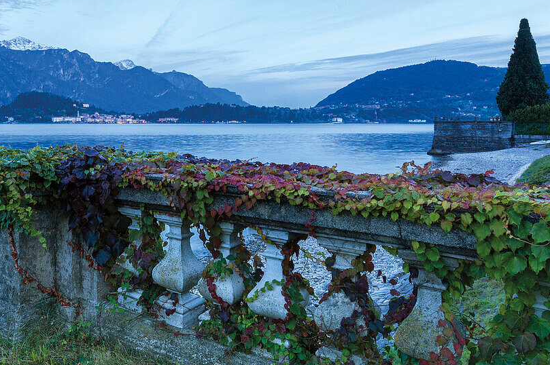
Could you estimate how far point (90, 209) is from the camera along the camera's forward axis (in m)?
2.97

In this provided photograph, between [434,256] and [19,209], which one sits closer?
[434,256]

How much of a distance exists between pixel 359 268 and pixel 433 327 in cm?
46

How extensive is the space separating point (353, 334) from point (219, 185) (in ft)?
3.80

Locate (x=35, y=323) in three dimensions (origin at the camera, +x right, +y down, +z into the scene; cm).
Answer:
(-200, 119, 319)

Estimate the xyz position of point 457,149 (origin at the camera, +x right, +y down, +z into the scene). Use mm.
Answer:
(26264, -4817, 60176)

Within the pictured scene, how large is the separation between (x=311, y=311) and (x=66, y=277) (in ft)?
6.87

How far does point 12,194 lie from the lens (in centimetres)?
277

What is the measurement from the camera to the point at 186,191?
2.53m

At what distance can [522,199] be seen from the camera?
1749 millimetres

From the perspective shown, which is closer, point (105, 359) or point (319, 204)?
point (319, 204)

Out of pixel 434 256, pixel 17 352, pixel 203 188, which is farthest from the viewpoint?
pixel 17 352

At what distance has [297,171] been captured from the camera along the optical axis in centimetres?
283

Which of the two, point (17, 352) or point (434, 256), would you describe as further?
point (17, 352)

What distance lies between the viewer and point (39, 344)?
3090 millimetres

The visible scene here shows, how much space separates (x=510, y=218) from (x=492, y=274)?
291 millimetres

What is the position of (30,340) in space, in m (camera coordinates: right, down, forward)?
(-1.99, 1.29, 3.11)

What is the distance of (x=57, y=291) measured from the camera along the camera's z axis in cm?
331

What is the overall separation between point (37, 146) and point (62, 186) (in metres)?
0.55

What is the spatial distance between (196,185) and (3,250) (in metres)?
1.87

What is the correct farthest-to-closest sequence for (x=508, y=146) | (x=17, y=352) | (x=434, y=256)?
(x=508, y=146) → (x=17, y=352) → (x=434, y=256)

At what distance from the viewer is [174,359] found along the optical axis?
2.86 metres

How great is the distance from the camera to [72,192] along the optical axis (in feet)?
9.99
